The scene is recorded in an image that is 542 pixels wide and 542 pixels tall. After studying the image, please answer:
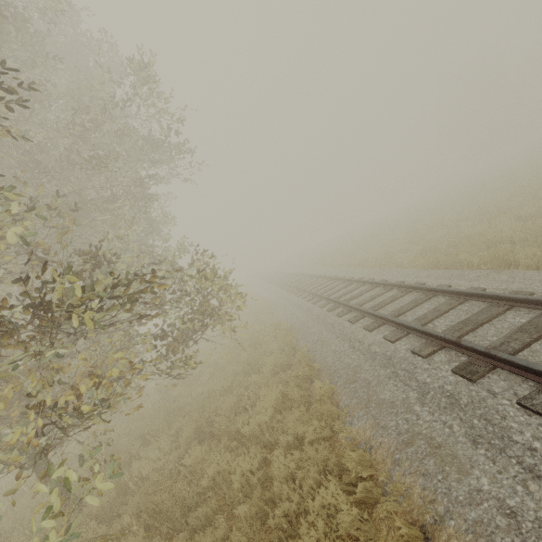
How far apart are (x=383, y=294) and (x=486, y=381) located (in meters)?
5.68

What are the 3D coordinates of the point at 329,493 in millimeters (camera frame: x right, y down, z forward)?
(762, 2867, 3910)

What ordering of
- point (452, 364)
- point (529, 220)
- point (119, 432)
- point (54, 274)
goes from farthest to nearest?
point (529, 220), point (119, 432), point (452, 364), point (54, 274)

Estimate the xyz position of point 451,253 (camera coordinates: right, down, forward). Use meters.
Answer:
(7.18, -0.71, 11.53)

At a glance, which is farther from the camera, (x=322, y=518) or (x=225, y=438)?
(x=225, y=438)

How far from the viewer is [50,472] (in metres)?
3.55

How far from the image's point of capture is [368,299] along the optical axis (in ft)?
31.7

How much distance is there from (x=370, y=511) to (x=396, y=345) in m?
3.10

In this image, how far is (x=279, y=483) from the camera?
14.7 ft

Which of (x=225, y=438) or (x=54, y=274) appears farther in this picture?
(x=225, y=438)

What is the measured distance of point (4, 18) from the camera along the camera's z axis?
5754mm

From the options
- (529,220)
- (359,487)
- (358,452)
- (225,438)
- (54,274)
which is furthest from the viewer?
(529,220)

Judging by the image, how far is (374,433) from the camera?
449 centimetres

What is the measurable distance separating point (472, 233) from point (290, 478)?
12080mm

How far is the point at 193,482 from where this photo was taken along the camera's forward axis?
6.13 m

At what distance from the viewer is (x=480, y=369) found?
166 inches

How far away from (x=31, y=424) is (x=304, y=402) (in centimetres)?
476

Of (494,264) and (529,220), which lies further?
(529,220)

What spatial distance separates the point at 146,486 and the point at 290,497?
3.06 m

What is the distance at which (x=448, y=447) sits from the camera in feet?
11.8

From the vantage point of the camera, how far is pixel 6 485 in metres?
9.51

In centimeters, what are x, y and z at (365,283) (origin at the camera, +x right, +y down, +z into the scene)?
(375, 46, 1162)
